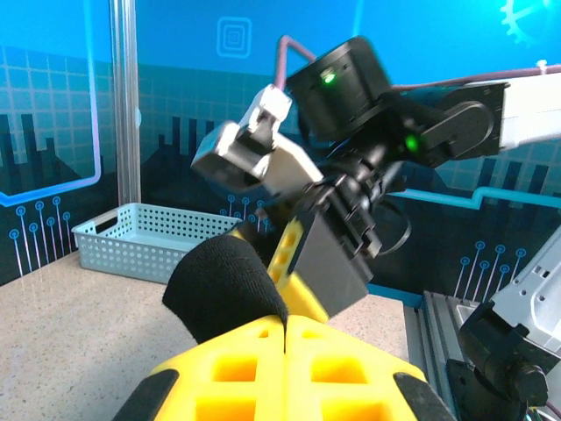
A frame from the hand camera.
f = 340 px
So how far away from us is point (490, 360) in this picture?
37.2 centimeters.
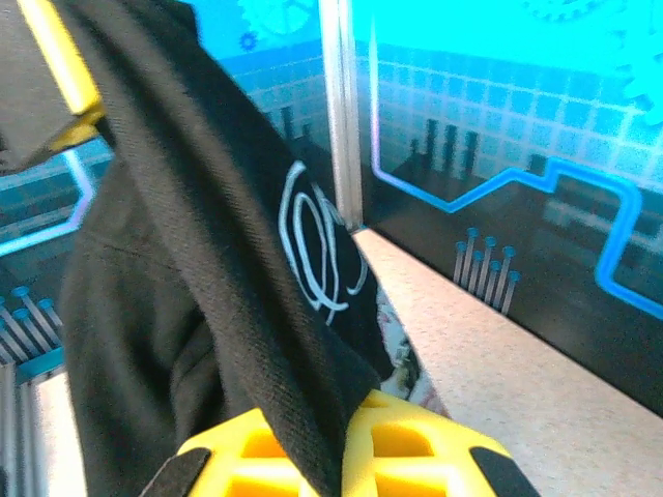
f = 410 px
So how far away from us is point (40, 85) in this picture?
13.5 centimeters.
